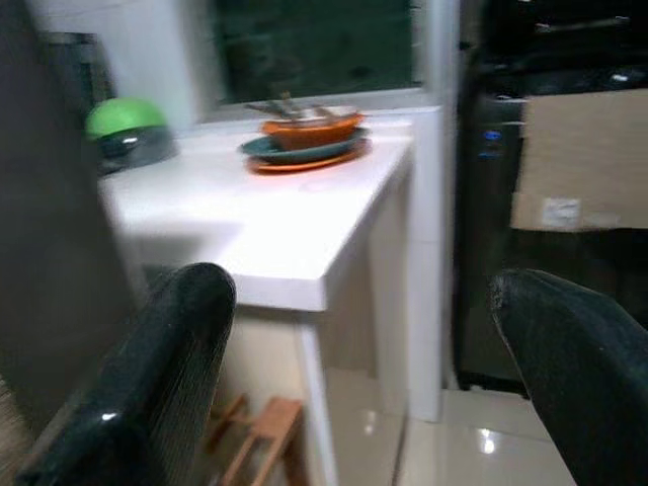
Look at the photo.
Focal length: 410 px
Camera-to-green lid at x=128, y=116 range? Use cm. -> 80.3 centimeters
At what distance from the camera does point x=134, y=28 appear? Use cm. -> 84.9 centimeters
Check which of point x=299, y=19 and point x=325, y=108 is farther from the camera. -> point x=299, y=19
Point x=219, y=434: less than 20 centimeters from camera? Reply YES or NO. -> NO
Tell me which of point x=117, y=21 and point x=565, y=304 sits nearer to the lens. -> point x=565, y=304
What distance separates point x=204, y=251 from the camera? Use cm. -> 42.0 centimeters
